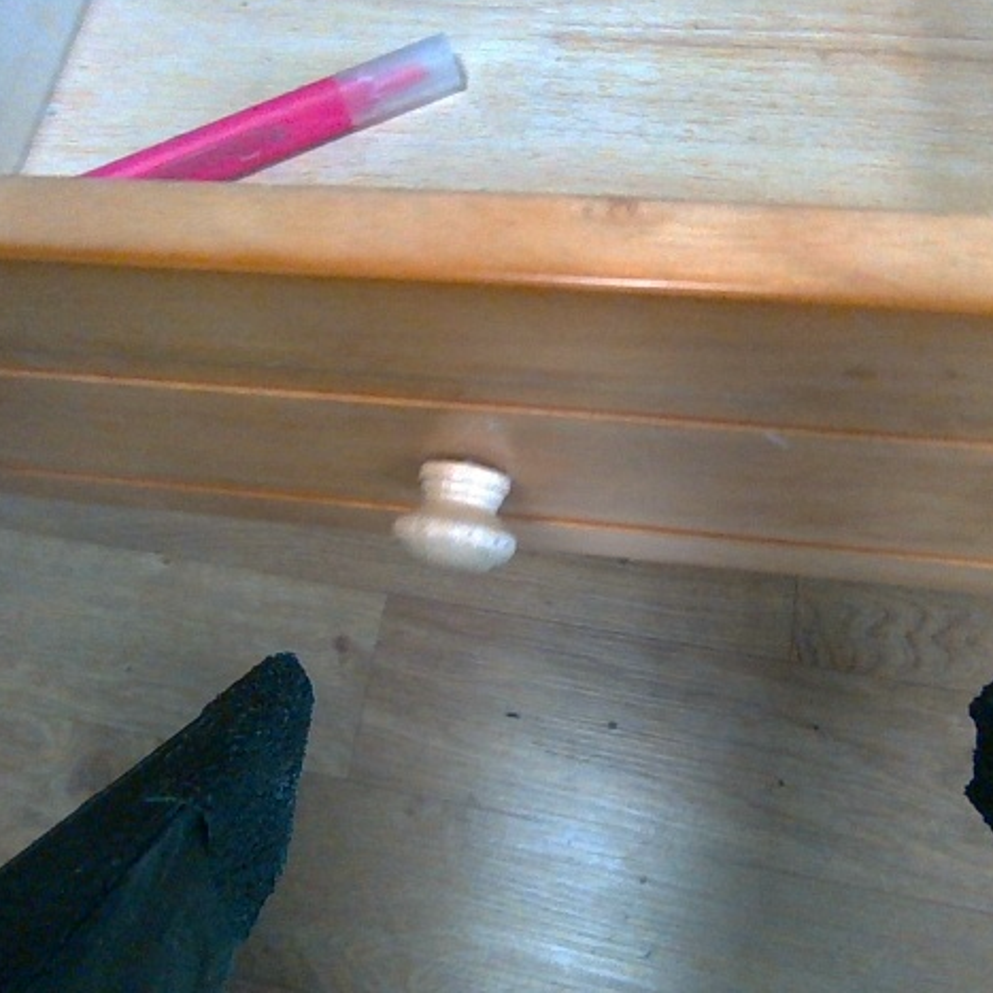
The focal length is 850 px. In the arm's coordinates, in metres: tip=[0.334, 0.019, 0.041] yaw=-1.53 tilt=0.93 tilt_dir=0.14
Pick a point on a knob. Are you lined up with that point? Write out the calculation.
Knob: at (453, 517)
Going straight down, the gripper lands at: (665, 814)
Offset right in the image: about -0.035 m
Offset up in the image: about 0.041 m
Image right, in the arm's axes = (cos(yaw), sin(yaw)) = (cos(-1.53), sin(-1.53)) = (0.041, -0.999)
Image up, in the arm's axes = (-sin(yaw), cos(yaw)) = (0.999, 0.041)
Move = offset right * image right + offset up * image up = -0.035 * (0.041, -0.999) + 0.041 * (0.999, 0.041) = (0.040, 0.037) m
New position = tip + move = (0.334, 0.019) + (0.040, 0.037) = (0.374, 0.056) m
Distance to move = sqrt(0.040^2 + 0.037^2) = 0.054 m
Lined up (within 0.02 m)? 0.054 >= 0.02, so no
